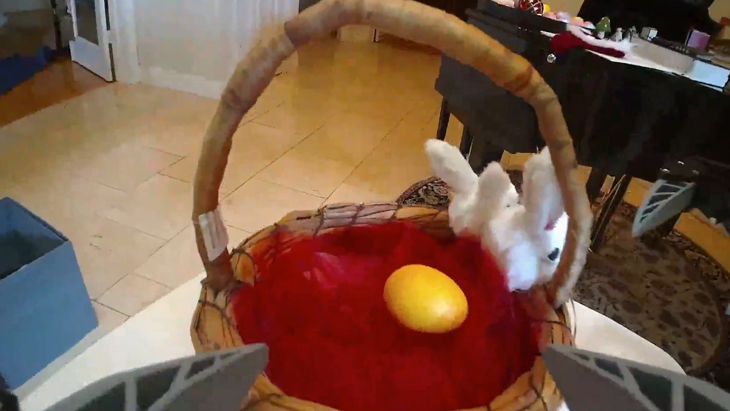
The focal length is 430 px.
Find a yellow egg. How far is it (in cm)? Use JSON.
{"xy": [426, 298], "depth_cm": 25.9}
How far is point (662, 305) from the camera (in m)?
1.77
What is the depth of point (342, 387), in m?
0.22
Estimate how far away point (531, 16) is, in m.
1.17
